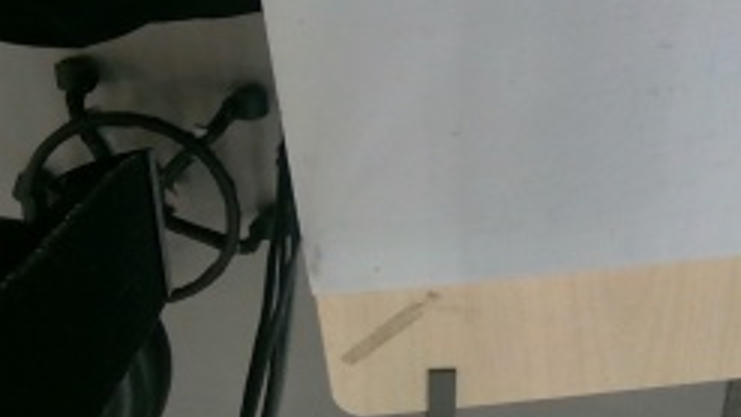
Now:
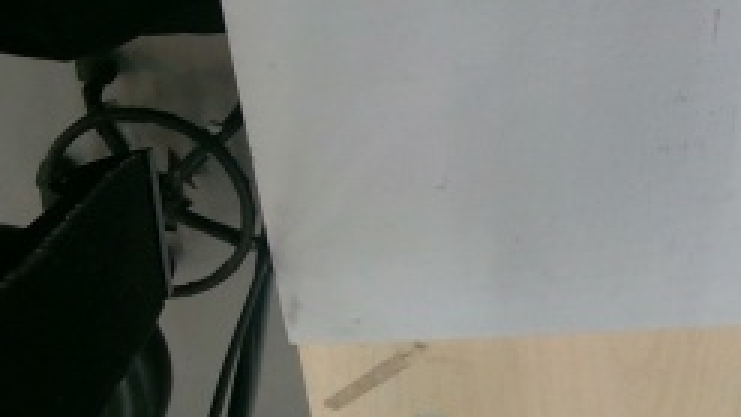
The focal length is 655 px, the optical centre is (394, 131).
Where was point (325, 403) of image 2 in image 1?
[342, 359]
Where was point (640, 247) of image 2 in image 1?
[634, 186]
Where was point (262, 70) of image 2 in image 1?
[292, 27]
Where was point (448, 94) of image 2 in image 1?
[461, 46]
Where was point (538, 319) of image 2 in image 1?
[544, 259]
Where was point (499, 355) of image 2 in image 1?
[506, 302]
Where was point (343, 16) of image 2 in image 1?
out of view
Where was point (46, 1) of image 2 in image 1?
out of view
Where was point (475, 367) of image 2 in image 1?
[484, 315]
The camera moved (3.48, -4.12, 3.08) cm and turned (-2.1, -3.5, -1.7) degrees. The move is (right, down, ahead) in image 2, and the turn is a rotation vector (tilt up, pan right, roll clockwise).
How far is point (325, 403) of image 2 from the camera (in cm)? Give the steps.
Match in image 1: (342, 359)
Lens distortion: small
With the camera's turn undone = (342, 359) rotated by (2.1, 3.5, 1.7) degrees = (376, 331)
Disparity in y = 331 - 403 = -72 px
Pixels from centre = 331 - 131 = 200 px
Depth = (focal length * move down - pixels from centre * move ahead) / disparity = (655 * (-4.12) - 200 * 3.08) / (-72) = (-2698.6 - 616) / (-72) = -3314.6 / (-72) = 46.0 cm
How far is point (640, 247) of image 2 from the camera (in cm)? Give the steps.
Match in image 1: (634, 186)
Lens distortion: small
With the camera's turn undone = (634, 186) rotated by (2.1, 3.5, 1.7) degrees = (678, 171)
Disparity in y = 171 - 247 = -76 px
Pixels from centre = 171 - 131 = 40 px
Depth = (focal length * move down - pixels from centre * move ahead) / disparity = (655 * (-4.12) - 40 * 3.08) / (-76) = (-2698.6 - 123.2) / (-76) = -2821.8 / (-76) = 37.1 cm
